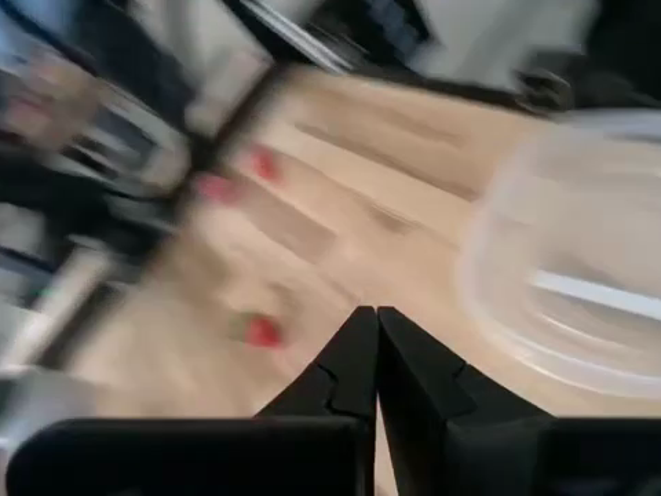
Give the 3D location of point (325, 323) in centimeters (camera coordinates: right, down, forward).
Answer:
(-0.4, 6.7, 39.7)

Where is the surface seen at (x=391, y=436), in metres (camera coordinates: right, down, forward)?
(0.012, 0.037, 0.087)

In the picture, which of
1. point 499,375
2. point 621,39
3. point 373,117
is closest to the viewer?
point 499,375

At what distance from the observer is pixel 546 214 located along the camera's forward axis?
1.062 ft

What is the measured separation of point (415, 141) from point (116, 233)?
0.42 metres

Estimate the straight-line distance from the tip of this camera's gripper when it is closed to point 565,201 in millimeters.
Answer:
268

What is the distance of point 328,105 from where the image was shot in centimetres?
54.7

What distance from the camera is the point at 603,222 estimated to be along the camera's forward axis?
0.30 m

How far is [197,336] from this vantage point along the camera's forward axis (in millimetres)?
491

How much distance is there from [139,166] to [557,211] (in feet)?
1.69

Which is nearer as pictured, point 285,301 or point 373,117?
point 285,301

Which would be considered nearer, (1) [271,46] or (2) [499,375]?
(2) [499,375]

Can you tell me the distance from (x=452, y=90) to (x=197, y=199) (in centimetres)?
37.0

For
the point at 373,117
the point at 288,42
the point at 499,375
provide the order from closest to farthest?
the point at 499,375 < the point at 373,117 < the point at 288,42

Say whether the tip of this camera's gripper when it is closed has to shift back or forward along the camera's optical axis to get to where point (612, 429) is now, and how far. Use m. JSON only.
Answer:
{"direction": "back", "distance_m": 0.075}

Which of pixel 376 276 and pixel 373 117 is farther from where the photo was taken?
pixel 373 117

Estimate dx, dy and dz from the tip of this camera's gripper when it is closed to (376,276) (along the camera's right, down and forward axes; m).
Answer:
(0.027, 0.005, 0.279)

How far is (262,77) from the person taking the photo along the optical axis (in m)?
0.66

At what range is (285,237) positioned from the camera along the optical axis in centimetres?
48.2

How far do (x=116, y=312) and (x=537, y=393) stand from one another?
0.54 meters

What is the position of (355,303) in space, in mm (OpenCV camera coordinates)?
(22, 49, 387)

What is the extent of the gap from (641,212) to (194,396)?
416 mm

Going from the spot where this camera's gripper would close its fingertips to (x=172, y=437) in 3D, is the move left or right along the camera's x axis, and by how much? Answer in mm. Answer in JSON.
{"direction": "left", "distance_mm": 25}

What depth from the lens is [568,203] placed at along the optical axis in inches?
12.51

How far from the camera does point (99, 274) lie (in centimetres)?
62.7

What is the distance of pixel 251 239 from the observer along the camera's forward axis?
0.52 meters

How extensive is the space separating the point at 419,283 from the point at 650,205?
16.7 cm
